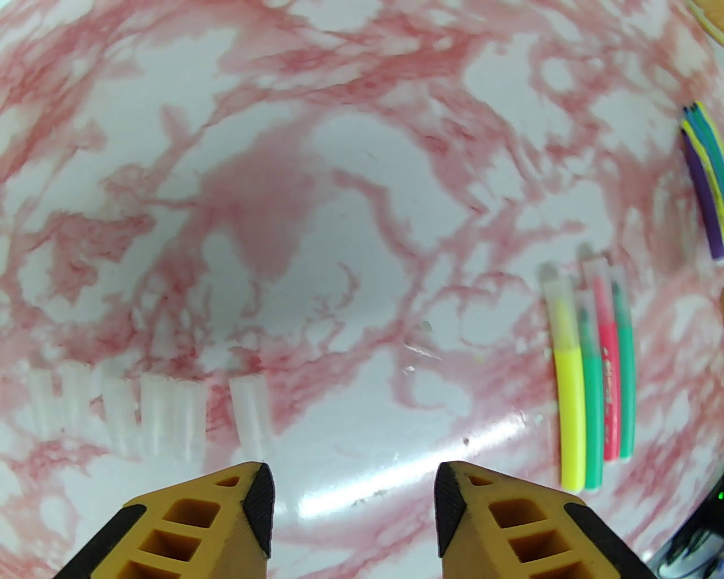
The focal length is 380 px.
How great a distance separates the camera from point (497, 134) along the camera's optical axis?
0.174 metres

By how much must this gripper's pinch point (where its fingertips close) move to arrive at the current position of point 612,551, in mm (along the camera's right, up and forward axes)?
(52, -1, -50)

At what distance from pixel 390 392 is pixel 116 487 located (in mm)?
152

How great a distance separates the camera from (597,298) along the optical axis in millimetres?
173

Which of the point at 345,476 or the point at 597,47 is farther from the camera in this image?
the point at 597,47

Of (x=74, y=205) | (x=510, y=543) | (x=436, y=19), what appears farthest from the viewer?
(x=436, y=19)

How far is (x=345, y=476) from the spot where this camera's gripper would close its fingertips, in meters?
0.085

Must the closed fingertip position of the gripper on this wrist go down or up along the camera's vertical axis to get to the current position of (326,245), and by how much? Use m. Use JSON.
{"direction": "up", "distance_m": 0.065}

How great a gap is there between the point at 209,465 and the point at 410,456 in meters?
0.096

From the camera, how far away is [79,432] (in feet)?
0.477

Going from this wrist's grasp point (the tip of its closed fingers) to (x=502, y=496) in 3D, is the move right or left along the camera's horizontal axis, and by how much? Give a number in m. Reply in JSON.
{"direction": "right", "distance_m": 0.037}

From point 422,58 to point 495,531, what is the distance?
0.199m

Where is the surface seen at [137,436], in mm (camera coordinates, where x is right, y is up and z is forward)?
(-102, -69, 151)

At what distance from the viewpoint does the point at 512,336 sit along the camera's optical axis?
17.7 cm

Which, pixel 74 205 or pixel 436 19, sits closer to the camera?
pixel 74 205

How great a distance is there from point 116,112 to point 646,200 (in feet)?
1.054

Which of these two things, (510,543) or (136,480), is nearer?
(510,543)

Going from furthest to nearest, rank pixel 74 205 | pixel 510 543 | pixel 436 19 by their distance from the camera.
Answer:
1. pixel 436 19
2. pixel 74 205
3. pixel 510 543

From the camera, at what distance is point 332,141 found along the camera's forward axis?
162mm

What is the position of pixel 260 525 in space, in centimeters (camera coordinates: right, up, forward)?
(-2.2, -5.7, 7.8)

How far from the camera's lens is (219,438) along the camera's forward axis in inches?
6.18

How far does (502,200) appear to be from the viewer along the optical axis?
0.572ft

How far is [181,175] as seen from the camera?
0.500ft

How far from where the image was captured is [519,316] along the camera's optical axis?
0.177 meters

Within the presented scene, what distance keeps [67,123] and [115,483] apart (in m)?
0.190

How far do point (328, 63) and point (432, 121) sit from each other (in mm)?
58

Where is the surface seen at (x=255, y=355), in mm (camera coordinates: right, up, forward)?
(-41, -27, 159)
